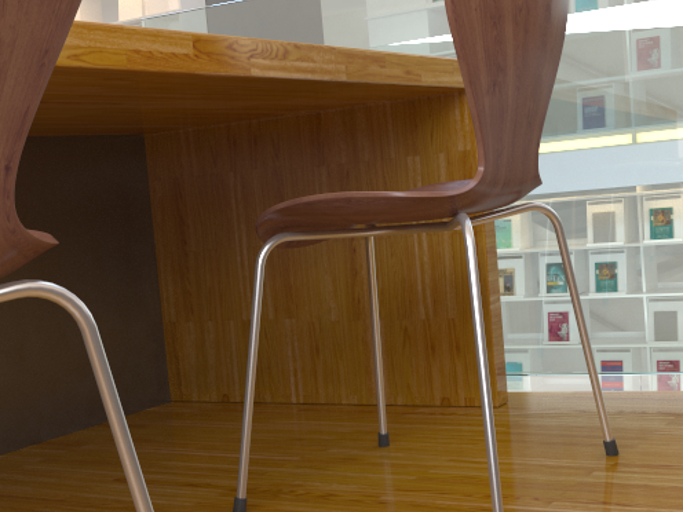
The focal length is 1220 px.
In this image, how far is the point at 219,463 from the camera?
1890 mm

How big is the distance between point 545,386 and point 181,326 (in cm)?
516

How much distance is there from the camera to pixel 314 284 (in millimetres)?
2325

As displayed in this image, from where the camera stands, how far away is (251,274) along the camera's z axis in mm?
2393

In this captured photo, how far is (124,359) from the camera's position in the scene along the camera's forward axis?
240 cm

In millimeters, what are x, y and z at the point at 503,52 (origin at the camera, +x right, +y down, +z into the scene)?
(191, -240, 1485)

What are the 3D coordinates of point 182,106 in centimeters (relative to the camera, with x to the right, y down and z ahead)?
(-25, -23, 189)

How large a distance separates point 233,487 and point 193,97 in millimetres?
559

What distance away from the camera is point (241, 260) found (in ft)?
7.88

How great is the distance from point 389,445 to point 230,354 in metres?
0.61

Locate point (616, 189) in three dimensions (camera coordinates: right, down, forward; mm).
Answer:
(476, -115, 2180)

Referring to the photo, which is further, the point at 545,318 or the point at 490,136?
the point at 545,318

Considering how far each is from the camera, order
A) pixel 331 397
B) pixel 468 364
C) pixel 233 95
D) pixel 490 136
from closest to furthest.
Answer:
1. pixel 490 136
2. pixel 233 95
3. pixel 468 364
4. pixel 331 397

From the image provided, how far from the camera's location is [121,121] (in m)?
2.08

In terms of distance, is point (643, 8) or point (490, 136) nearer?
point (490, 136)

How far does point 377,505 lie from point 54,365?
886 mm

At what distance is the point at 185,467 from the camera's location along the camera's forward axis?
188 centimetres

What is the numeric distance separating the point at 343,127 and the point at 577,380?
529 centimetres

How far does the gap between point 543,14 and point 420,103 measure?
62cm

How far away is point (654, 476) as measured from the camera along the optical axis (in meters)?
1.61

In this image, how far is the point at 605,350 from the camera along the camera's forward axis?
2213mm

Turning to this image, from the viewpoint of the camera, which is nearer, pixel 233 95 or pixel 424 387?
pixel 233 95

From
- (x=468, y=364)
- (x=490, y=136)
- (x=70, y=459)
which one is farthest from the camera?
(x=468, y=364)
